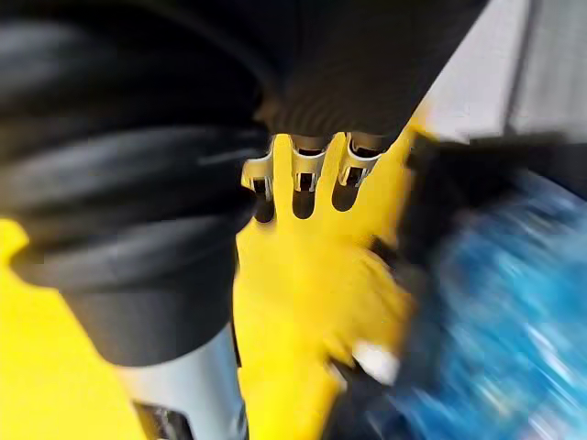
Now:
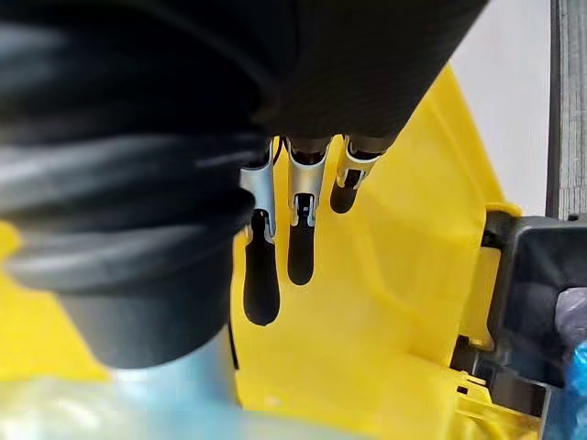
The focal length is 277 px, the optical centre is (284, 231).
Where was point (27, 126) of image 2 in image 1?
on the gripper
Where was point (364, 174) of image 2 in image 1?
on the gripper
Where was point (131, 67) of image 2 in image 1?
on the gripper
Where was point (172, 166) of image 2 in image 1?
on the gripper
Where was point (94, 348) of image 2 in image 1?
on the gripper
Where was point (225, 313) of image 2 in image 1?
on the gripper
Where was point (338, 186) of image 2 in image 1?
on the gripper
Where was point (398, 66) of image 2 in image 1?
on the gripper
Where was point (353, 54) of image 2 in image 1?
on the gripper
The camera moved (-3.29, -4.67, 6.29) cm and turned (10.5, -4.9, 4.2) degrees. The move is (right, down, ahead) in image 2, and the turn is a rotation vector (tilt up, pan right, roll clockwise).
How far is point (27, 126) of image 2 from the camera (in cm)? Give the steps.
In image 1: it moves with the camera, so can't triangulate
Estimated depth ≈ 3.9 cm
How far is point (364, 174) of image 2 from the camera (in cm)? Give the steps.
In image 1: it moves with the camera, so can't triangulate
Estimated depth ≈ 13.1 cm
